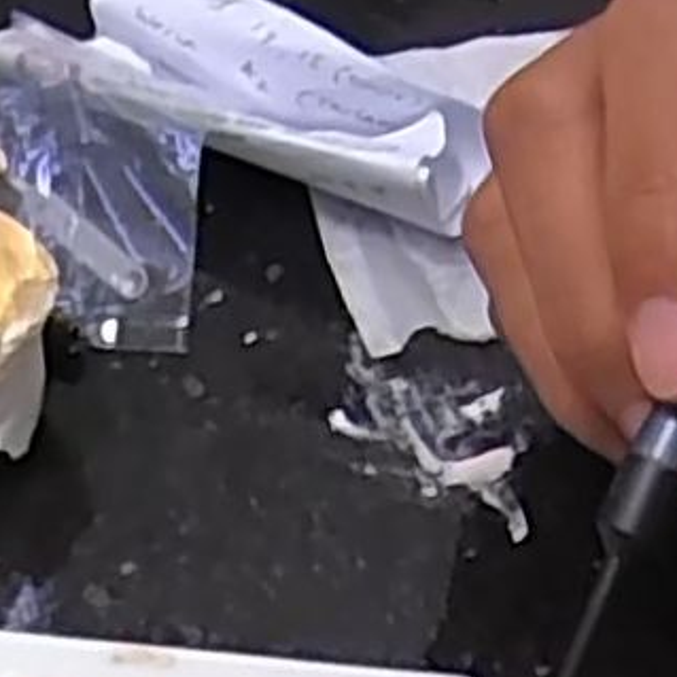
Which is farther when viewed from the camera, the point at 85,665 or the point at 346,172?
the point at 346,172

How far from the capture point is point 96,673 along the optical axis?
0.22 meters

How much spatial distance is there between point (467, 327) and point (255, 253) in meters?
0.05

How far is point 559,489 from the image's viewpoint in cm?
25.8

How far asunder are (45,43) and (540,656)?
174 mm

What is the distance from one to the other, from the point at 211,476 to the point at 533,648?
0.214 feet

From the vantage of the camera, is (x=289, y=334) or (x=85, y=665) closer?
(x=85, y=665)

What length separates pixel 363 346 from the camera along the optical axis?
0.921ft

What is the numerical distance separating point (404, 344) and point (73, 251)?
2.77 inches

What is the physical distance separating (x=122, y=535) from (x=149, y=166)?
3.07 inches

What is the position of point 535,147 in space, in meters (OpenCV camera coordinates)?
(0.025, -0.025, 0.178)

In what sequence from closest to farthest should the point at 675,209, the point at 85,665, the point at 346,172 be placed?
the point at 675,209 → the point at 85,665 → the point at 346,172

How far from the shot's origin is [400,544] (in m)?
0.25

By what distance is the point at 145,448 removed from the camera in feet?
0.86

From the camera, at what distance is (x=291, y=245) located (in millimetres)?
297

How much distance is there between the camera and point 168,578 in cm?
24.4

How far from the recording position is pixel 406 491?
0.26 metres

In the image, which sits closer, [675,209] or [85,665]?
[675,209]

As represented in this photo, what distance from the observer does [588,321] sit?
174 mm

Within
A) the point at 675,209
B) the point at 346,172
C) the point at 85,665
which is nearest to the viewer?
the point at 675,209

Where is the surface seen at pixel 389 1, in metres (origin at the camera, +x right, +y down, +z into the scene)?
(0.013, -0.090, 0.364)

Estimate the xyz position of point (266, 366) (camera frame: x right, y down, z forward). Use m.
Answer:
(-0.014, 0.005, 0.277)

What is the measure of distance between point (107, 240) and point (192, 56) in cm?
5.5
